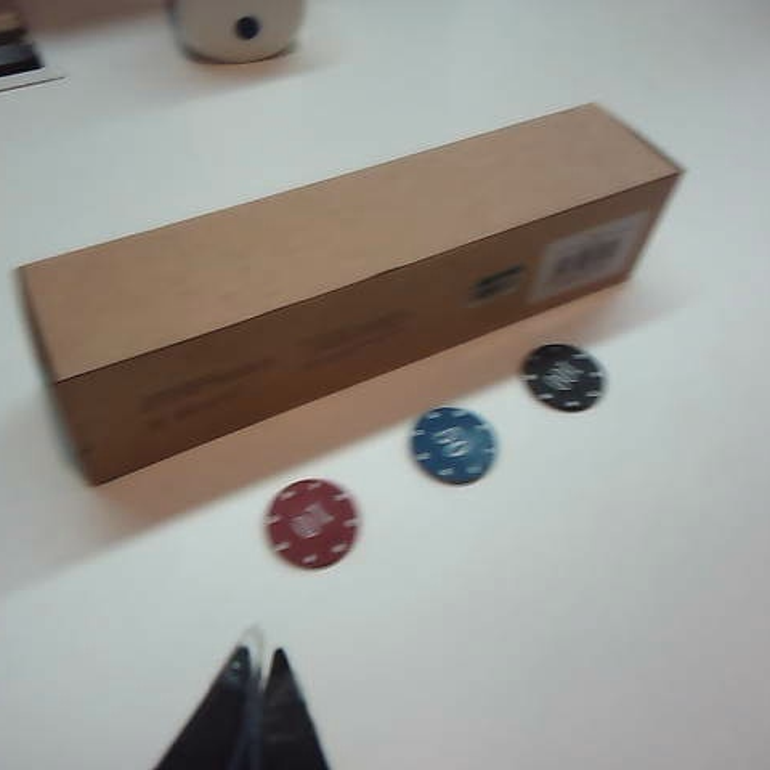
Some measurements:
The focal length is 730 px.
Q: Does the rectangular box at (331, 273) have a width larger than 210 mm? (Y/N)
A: N
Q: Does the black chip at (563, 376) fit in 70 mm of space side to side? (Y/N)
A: Y
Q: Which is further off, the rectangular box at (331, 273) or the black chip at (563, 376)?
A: The black chip
